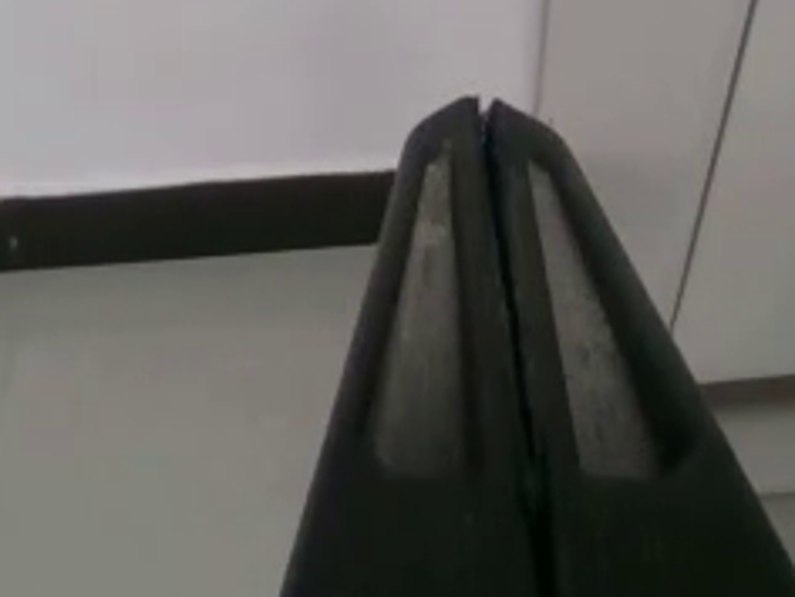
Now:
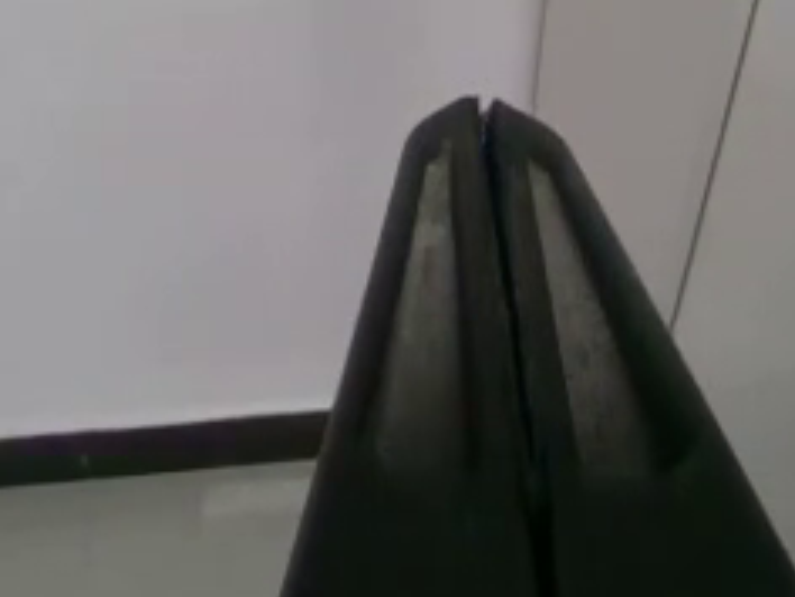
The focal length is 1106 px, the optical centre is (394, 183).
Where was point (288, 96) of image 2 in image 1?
out of view
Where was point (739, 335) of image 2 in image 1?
out of view
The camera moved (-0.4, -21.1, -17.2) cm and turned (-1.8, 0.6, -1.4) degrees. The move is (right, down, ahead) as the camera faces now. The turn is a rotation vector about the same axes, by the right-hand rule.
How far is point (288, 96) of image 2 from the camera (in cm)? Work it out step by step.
Match in image 1: out of view, so can't triangulate
Depth ≈ 68.8 cm
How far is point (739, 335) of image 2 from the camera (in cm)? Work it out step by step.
Match in image 1: out of view, so can't triangulate
Depth ≈ 51.5 cm
